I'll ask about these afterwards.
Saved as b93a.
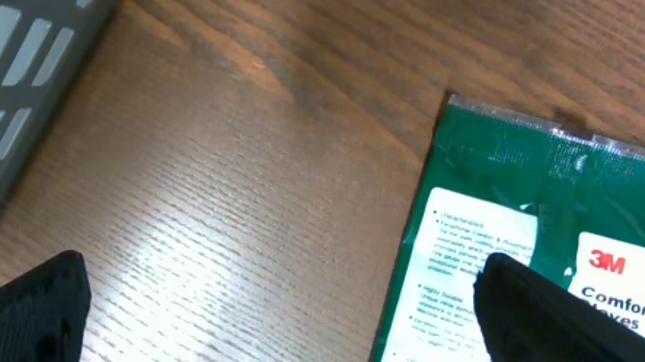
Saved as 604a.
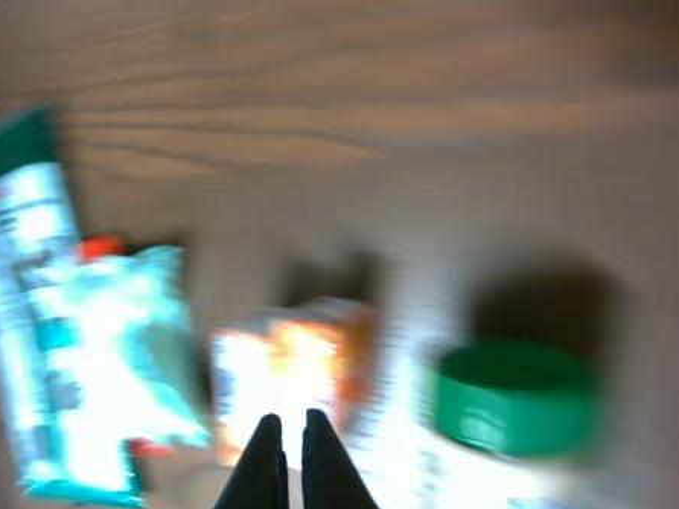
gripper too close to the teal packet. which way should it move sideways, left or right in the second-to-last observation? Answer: left
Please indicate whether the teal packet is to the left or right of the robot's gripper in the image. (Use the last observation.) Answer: left
